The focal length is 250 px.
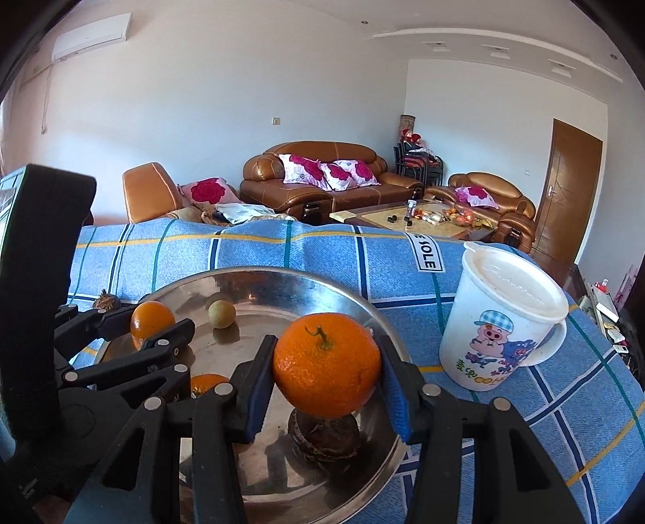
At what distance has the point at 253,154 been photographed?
93.50 inches

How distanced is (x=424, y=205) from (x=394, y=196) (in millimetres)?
882

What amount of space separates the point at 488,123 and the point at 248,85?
3394 millimetres

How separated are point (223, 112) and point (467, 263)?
2660mm

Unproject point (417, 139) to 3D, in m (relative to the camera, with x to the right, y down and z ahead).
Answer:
(1.482, -2.238, 3.360)

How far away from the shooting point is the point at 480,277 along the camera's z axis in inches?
5.54

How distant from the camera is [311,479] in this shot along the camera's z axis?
113mm

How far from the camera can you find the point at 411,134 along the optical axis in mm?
3360

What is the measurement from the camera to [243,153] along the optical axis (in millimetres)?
2290

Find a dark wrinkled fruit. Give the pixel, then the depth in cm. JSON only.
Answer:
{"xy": [325, 437], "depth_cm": 11.4}

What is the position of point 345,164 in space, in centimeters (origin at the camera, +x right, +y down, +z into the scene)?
(23.4, -130.3, 264.4)

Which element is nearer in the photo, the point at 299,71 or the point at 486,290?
the point at 486,290

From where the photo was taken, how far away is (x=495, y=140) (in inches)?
104.76

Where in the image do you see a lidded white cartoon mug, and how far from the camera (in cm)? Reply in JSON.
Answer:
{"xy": [504, 319], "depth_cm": 12.7}

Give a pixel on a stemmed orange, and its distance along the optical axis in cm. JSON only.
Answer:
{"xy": [327, 371], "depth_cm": 8.8}

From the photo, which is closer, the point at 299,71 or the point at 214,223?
the point at 214,223

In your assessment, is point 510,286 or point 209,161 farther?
point 209,161

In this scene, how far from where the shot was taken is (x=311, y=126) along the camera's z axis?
8.684ft

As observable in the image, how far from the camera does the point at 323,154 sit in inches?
103.83

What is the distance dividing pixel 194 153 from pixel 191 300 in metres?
2.414
